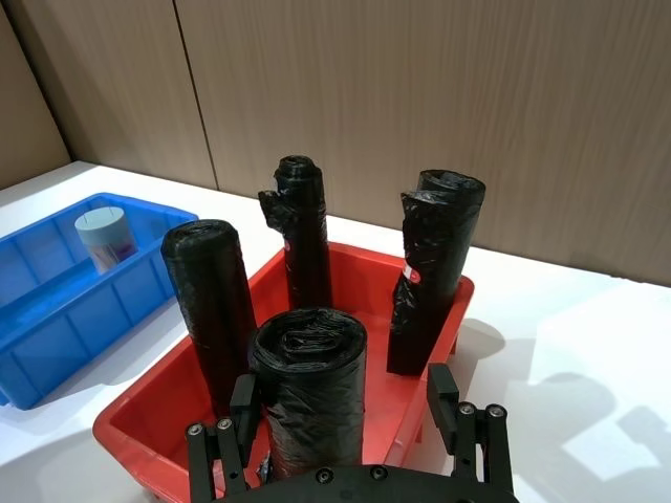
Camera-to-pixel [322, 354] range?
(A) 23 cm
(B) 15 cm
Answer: B
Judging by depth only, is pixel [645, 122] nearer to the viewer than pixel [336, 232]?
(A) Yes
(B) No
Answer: A
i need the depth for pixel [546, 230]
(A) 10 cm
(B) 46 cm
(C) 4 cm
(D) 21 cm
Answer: B
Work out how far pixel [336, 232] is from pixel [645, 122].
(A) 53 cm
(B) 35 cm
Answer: B
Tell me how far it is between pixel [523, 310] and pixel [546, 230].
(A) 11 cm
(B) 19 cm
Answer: A
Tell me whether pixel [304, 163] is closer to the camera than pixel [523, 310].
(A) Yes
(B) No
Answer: A
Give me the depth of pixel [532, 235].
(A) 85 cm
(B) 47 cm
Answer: B
